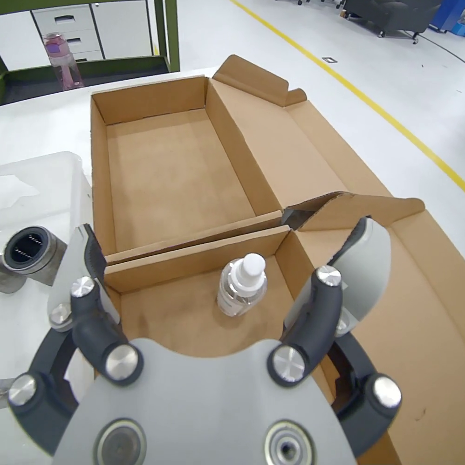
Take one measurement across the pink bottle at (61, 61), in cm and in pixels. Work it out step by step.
Physical span ≈ 7.3 cm
Opposite edges: (52, 66), (73, 56)
Apparent span = √((73 − 52)² + (66 − 56)²) = 23 px
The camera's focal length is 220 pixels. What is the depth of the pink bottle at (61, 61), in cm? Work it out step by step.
Distance from the camera = focal length × physical span ÷ apparent span = 220 × 7.3 ÷ 23 = 69.8 cm
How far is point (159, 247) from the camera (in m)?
0.237
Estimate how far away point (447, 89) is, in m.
2.026
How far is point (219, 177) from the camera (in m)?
0.373
